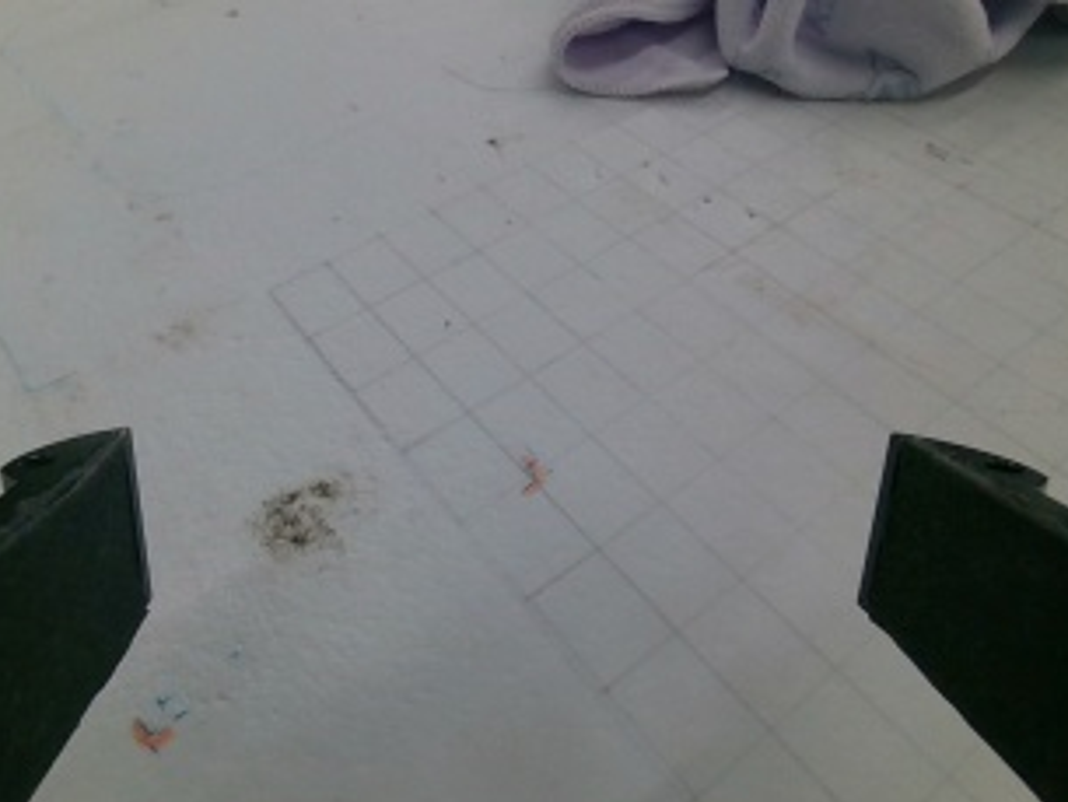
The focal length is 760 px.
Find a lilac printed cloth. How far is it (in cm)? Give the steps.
Position in the image: (635, 47)
Edges: (555, 49), (1006, 49)
Size in pixels = 1006 - 555 = 451 px
Physical size ~ 15.8 cm
Distance = focal length * physical size / size in pixels = 760 * 15.8 / 451 = 26.6 cm
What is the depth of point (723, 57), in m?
0.280
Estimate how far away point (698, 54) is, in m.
0.283
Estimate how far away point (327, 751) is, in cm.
14.5
